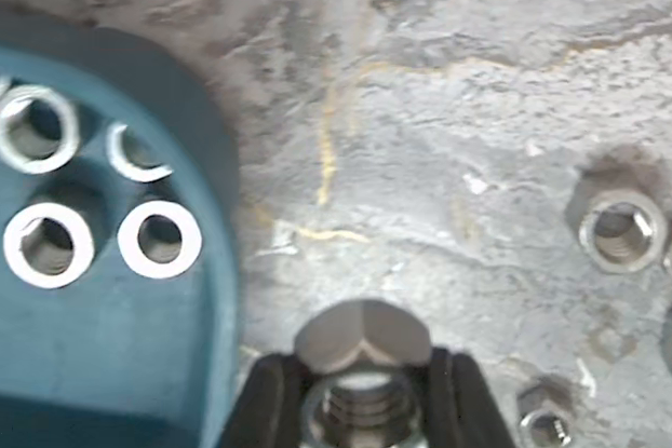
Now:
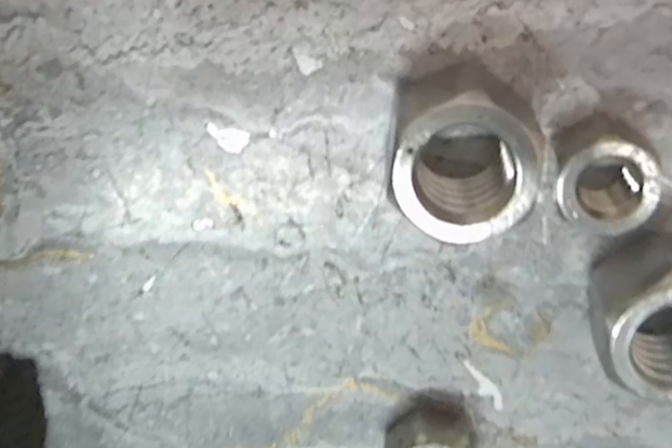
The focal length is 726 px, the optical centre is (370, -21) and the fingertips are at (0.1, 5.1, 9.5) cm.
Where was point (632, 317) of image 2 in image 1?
out of view
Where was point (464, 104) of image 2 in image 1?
[626, 192]
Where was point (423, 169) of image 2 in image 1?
[595, 226]
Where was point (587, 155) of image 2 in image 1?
out of view
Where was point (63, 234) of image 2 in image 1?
[355, 223]
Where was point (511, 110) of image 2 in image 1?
[653, 201]
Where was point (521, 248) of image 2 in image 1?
[629, 290]
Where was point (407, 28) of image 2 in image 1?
[595, 142]
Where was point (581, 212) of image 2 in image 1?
out of view
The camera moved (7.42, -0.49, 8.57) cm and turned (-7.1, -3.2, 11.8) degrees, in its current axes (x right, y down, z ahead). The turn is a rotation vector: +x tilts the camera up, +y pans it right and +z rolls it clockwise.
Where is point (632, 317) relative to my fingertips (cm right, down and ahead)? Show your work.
Match in image 1: out of view, so can't triangulate
Depth ~ 12.0 cm
Right of the camera ~ 4.4 cm
Down from the camera ~ 5.2 cm
From the fingertips = (right, down, depth) - fingertips = (4.4, 5.2, 12.0) - (0.1, 5.1, 9.5) = (4.3, 0.1, 2.5) cm
Between the fingers? no
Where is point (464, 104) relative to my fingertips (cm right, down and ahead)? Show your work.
Match in image 1: (626, 192)
Lens distortion: small
With the camera's turn undone = (626, 192) rotated by (7.1, 3.2, -11.8) degrees = (695, 41)
Parallax in x = 695 - 464 = 231 px
Pixels from centre = 695 - 370 = 325 px
Depth = (focal length * move right - pixels from centre * move ahead) / parallax = (726 * 7.42 - 325 * 8.57) / 231 = (5386.92 - 2785.25) / 231 = 2601.67 / 231 = 11.3 cm
Right of the camera ~ 1.5 cm
Down from the camera ~ 1.8 cm
From the fingertips = (right, down, depth) - fingertips = (1.5, 1.8, 11.3) - (0.1, 5.1, 9.5) = (1.4, -3.3, 1.8) cm
Between the fingers? no
